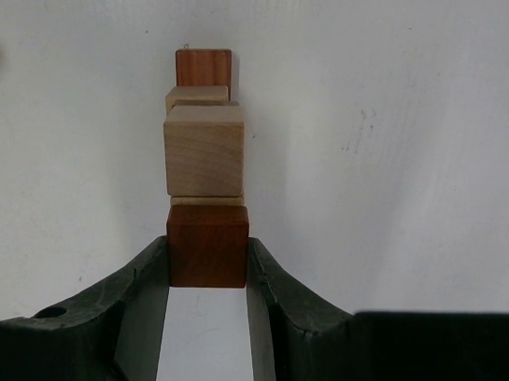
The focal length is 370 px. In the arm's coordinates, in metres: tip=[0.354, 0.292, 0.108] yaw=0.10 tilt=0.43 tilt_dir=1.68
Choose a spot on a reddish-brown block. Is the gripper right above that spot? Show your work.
Reddish-brown block: at (207, 246)
Going straight down, the gripper lands at: (208, 244)
Gap right in the image ≈ 0.001 m
Gap up in the image ≈ 0.006 m
Image right, in the arm's axes = (cos(yaw), sin(yaw)) = (cos(0.10), sin(0.10)) = (0.995, 0.100)
Image up, in the arm's axes = (-sin(yaw), cos(yaw)) = (-0.100, 0.995)
Move = gap right × image right + gap up × image up = 0.001 × (0.995, 0.100) + 0.006 × (-0.100, 0.995) = (0.000, 0.006) m
New position = tip + move = (0.354, 0.292) + (0.000, 0.006) = (0.354, 0.298) m
Length of the move = √(0.000² + 0.006²) = 0.006 m
Lined up (within 0.02 m)? 0.006 < 0.02, so yes
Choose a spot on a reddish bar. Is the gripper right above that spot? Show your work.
Reddish bar: at (204, 68)
Going straight down, the gripper lands at: (208, 244)
Gap right in the image ≈ -0.005 m
Gap up in the image ≈ 0.059 m
Image right, in the arm's axes = (cos(yaw), sin(yaw)) = (cos(0.10), sin(0.10)) = (0.995, 0.100)
Image up, in the arm's axes = (-sin(yaw), cos(yaw)) = (-0.100, 0.995)
Move = gap right × image right + gap up × image up = -0.005 × (0.995, 0.100) + 0.059 × (-0.100, 0.995) = (-0.011, 0.058) m
New position = tip + move = (0.354, 0.292) + (-0.011, 0.058) = (0.343, 0.350) m
Length of the move = √((-0.011)² + 0.058²) = 0.059 m
Lined up (within 0.02 m)? 0.059 ≥ 0.02, so no
